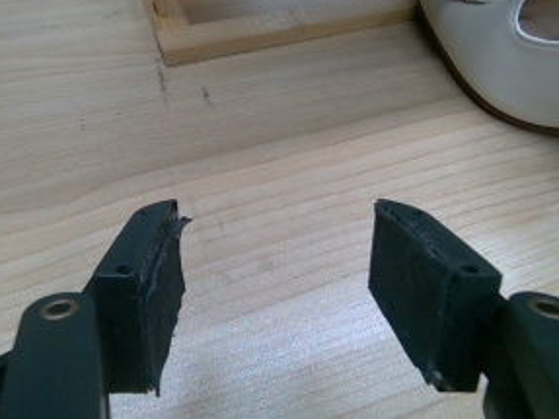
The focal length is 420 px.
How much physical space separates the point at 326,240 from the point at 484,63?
12.6 cm

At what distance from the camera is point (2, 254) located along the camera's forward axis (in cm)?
15.4

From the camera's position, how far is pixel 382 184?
0.190 meters

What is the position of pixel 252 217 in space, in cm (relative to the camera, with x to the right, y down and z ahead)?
(-1.2, 0.3, 17.4)

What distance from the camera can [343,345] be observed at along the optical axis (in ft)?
0.482

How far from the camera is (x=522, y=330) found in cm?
6.7

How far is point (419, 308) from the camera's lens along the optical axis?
8.4cm

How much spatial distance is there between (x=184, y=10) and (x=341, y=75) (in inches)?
4.11

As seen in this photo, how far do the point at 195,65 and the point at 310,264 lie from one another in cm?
13.2

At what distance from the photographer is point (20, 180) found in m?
0.175

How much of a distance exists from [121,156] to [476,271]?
0.158 m

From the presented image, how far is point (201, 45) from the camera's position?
0.227m

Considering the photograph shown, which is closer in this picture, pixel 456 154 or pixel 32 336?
pixel 32 336

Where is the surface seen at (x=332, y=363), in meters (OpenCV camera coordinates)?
(0.017, 0.051, 0.143)

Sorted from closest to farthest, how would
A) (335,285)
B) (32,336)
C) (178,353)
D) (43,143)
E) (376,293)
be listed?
(32,336), (376,293), (178,353), (335,285), (43,143)

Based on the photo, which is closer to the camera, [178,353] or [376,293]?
[376,293]

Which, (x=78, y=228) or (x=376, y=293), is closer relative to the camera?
(x=376, y=293)

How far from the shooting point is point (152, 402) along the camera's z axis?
5.11 inches

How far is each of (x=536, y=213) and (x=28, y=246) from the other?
0.681ft

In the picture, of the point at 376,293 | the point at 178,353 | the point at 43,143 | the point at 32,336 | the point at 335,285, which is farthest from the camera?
the point at 43,143

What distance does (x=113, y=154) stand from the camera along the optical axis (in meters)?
0.188

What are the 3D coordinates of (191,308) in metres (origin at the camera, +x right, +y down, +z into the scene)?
(-0.032, 0.036, 0.149)

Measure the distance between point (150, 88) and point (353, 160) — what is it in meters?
0.110
